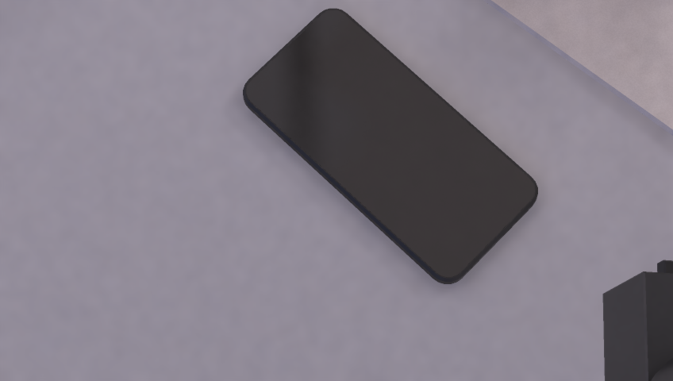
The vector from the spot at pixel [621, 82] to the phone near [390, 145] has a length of one hundred twenty-nine millimetres.
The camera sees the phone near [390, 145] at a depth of eight hundred four millimetres.
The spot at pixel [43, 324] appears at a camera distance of seven hundred eighty millimetres.
